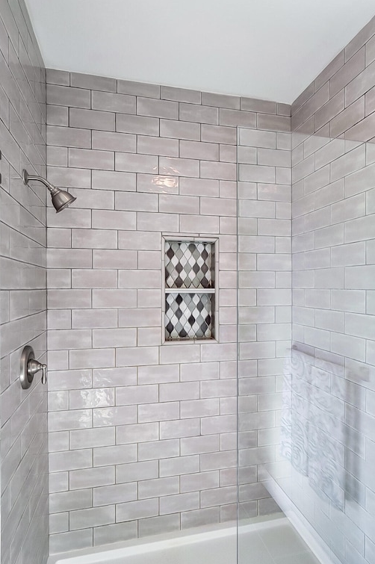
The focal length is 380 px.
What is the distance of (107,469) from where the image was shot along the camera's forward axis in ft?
6.96

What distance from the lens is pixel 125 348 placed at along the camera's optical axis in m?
2.13

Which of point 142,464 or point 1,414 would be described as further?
point 142,464

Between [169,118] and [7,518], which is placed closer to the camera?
[7,518]

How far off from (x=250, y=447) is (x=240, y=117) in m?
1.87

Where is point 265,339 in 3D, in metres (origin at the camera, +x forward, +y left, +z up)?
(1.29, -0.27, -0.20)

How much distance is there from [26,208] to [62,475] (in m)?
1.43

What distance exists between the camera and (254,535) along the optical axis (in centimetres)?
132

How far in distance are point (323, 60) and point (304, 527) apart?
2086 millimetres

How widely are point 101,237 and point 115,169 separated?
39cm

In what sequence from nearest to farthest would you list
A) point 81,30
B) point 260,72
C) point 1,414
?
point 1,414, point 81,30, point 260,72

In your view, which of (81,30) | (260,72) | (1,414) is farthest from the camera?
(260,72)

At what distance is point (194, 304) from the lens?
230 centimetres

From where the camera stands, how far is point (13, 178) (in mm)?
1357

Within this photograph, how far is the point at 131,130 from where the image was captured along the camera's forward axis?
213 cm

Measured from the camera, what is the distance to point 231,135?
227 cm

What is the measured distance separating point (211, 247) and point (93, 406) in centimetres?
114

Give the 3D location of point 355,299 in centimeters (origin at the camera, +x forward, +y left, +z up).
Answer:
(138, -63, -7)

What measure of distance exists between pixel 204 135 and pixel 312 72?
677 millimetres

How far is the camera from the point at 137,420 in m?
2.15

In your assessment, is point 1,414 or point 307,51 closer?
point 1,414

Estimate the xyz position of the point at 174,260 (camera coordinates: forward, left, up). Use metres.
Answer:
(2.25, 0.08, 0.13)

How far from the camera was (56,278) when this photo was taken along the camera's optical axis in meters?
2.05
